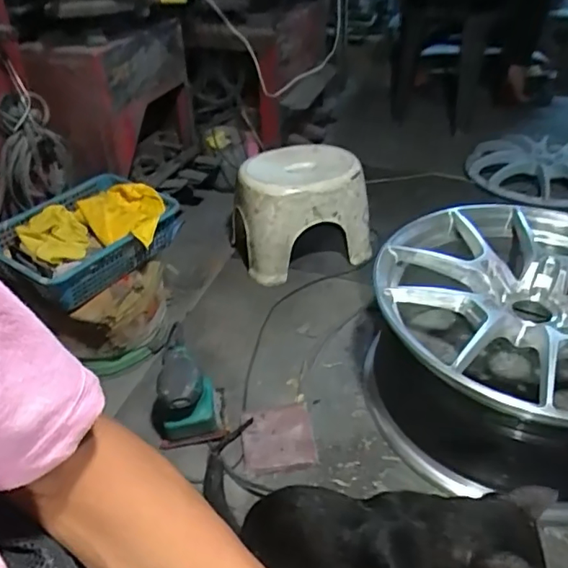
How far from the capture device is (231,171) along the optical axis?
161.8 cm

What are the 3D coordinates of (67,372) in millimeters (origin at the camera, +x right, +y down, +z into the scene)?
(-119, 48, 293)

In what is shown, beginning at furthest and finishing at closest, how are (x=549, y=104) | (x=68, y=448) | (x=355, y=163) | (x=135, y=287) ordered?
(x=549, y=104) → (x=355, y=163) → (x=135, y=287) → (x=68, y=448)

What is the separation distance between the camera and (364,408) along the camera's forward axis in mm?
964

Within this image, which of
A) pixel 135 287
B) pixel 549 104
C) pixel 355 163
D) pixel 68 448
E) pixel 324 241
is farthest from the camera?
pixel 549 104

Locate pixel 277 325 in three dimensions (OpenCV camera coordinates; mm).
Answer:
(-13, 89, 1147)

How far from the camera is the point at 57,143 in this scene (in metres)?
1.056

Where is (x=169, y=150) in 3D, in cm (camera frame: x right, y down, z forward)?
(-35.2, -41.2, 164.5)

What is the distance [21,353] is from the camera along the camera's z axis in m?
0.270

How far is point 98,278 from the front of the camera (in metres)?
0.939

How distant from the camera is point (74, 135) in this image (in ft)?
3.735

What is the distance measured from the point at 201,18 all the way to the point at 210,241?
0.639m

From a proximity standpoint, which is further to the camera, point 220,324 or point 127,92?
point 127,92

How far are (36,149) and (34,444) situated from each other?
89.0 centimetres

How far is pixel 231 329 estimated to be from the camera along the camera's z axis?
1.106 meters

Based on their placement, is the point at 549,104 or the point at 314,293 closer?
the point at 314,293

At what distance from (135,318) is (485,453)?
0.655m

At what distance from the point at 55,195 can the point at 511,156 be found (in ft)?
4.143

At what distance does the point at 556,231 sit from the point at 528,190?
0.600 m

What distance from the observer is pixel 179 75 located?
55.99 inches

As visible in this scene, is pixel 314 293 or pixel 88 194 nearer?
pixel 88 194

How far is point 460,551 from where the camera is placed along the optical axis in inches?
19.28

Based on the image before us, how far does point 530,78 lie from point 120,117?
5.965ft
